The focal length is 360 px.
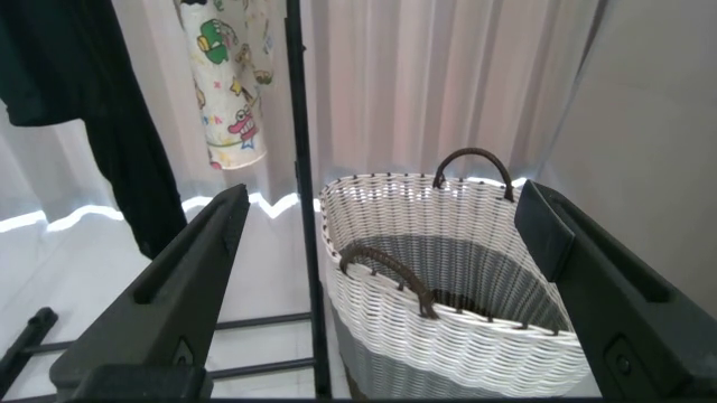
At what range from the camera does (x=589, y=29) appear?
1.20 m

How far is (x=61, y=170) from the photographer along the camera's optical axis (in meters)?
1.21

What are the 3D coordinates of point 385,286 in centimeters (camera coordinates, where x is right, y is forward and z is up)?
(3.9, 47.2, -11.0)

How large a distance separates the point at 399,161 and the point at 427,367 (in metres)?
0.99

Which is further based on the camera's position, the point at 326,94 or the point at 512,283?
the point at 326,94

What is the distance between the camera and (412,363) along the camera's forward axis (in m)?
0.51

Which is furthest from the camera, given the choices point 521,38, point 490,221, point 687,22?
point 521,38

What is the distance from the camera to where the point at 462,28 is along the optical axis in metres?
1.16

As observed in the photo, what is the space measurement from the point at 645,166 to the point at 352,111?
35.62 inches

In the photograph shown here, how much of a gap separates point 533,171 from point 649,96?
503mm

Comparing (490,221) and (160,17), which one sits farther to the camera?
(160,17)

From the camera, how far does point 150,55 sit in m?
1.07

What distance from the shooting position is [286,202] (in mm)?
1400

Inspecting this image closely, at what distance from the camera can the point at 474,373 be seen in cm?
47.5

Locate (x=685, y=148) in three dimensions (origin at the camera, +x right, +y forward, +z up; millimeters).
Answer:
(851, 924, 137)

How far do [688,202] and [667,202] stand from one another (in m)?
0.05

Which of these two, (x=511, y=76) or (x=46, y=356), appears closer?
(x=46, y=356)

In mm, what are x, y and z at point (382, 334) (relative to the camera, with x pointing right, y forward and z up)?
(37, 514, -189)

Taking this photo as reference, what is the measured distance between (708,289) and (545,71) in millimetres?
813

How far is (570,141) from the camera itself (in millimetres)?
1282

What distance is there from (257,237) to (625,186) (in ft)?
3.85

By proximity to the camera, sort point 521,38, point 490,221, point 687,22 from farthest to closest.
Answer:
point 521,38, point 687,22, point 490,221

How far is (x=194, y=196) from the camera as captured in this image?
136.3 cm
